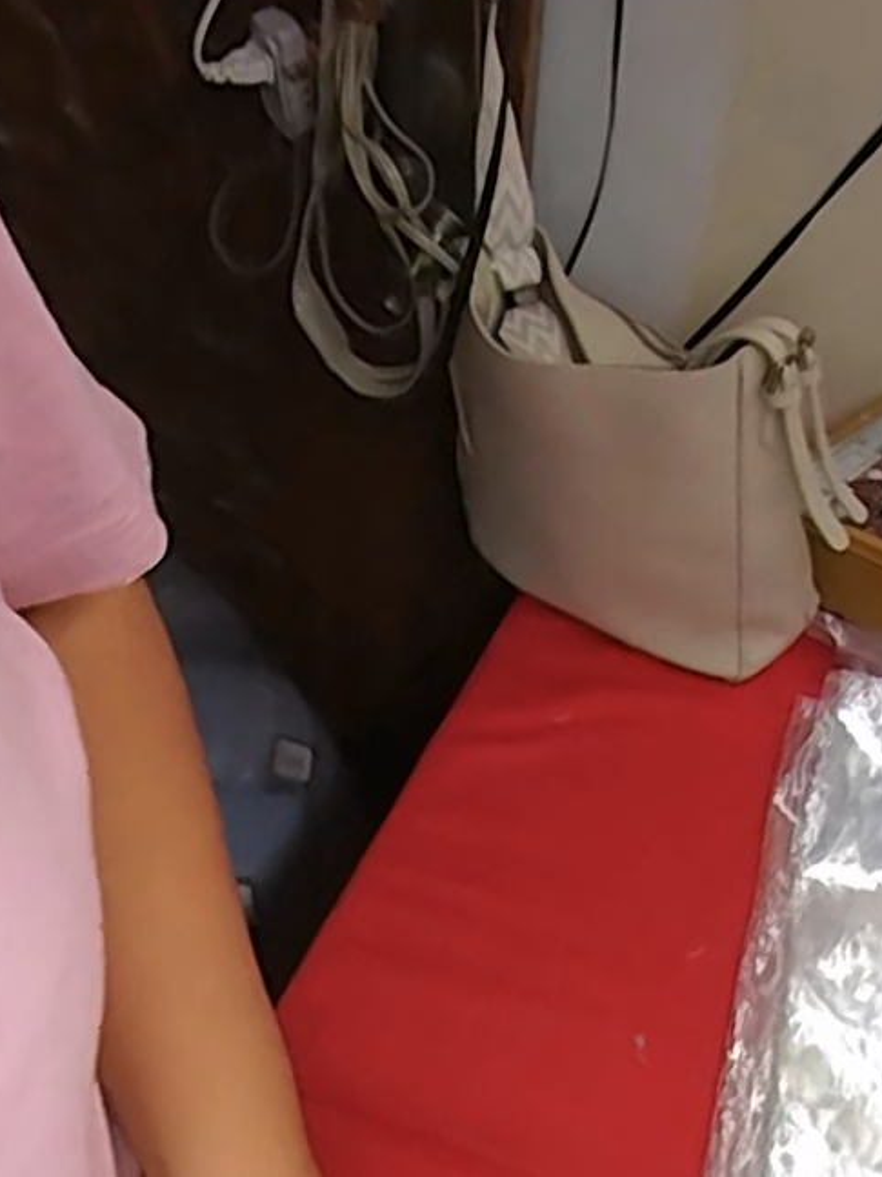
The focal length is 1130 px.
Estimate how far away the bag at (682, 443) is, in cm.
66.8
